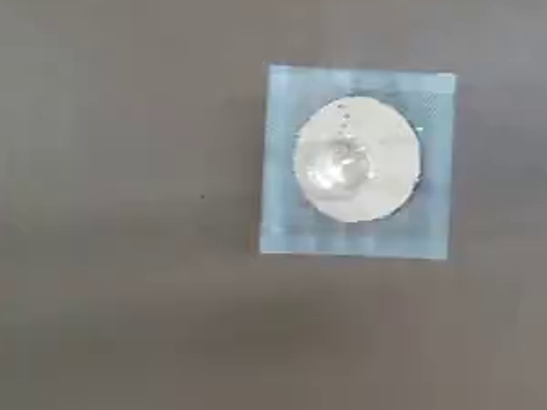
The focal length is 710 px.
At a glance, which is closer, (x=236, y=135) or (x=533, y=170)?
(x=533, y=170)

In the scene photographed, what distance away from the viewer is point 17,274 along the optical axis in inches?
25.75

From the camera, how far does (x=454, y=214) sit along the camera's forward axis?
579 millimetres

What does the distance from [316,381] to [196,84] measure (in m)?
0.274

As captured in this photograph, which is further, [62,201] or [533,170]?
[62,201]

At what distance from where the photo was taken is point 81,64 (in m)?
0.624

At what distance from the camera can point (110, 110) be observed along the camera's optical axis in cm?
62.4

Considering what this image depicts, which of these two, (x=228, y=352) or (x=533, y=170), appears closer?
(x=533, y=170)

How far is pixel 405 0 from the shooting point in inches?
22.36

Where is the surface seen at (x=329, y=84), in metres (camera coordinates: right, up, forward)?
(0.038, 0.080, 0.466)

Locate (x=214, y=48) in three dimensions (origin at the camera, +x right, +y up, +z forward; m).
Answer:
(-0.048, 0.132, 0.602)

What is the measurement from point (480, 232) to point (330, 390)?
0.188 m

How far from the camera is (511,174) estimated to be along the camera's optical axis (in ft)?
1.858

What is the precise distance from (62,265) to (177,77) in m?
0.192

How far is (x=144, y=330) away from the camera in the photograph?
0.638 metres

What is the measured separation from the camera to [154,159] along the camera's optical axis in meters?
0.621

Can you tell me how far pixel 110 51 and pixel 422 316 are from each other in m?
0.346
